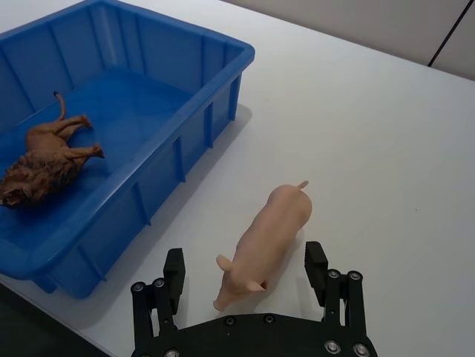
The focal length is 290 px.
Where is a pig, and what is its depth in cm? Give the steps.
Position in the image: (267, 239)
Opposite edges: (213, 306), (307, 195)
Apparent span = √((307 − 213)² + (306 − 195)²) = 145 px
Real span ≈ 8.8 cm
Distance = focal length × real span ÷ apparent span = 290 × 8.8 ÷ 145 = 17.6 cm
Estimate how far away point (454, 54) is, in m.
0.410
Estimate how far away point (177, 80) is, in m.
0.314
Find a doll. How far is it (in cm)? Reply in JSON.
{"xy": [48, 160], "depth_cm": 21.3}
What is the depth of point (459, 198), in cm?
27.0
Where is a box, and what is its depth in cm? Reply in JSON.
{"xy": [185, 141], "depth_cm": 22.0}
